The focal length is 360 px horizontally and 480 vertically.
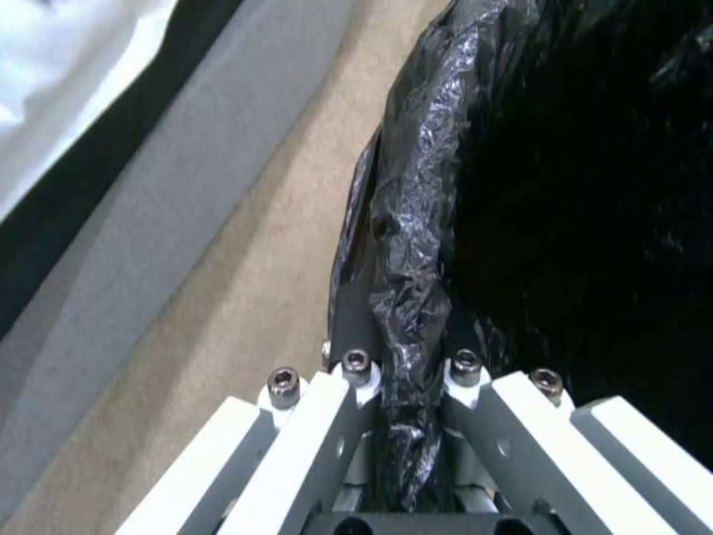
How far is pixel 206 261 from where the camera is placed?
1.771ft

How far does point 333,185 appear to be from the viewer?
0.58 m

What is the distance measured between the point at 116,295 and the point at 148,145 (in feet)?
0.47

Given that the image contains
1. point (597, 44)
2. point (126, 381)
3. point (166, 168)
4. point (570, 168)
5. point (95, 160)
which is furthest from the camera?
point (126, 381)

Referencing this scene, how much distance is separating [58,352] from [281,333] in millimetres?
243

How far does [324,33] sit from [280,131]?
155 mm

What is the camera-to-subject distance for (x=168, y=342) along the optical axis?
0.49 metres

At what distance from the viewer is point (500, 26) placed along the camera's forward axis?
0.439 ft

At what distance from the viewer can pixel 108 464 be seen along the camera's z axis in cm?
43.8

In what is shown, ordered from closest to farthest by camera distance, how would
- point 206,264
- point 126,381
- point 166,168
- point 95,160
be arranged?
point 95,160 → point 166,168 → point 126,381 → point 206,264

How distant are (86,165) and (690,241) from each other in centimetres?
42.2

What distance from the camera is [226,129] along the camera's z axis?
486 mm

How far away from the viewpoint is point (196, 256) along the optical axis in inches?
20.86

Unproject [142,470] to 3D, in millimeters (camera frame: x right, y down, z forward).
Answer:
(-260, 180, 434)

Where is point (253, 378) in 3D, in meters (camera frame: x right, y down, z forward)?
(-0.136, 0.104, 0.470)

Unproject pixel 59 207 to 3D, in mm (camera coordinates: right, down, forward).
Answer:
(-248, -39, 299)

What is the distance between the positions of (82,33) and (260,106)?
305 millimetres

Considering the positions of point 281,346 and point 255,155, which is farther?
point 255,155

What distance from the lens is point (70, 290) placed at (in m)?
0.38

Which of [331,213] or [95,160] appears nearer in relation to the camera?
[95,160]

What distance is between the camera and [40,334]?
0.37 m

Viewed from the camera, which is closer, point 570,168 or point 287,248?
point 570,168

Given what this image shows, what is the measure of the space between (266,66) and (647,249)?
0.48 meters
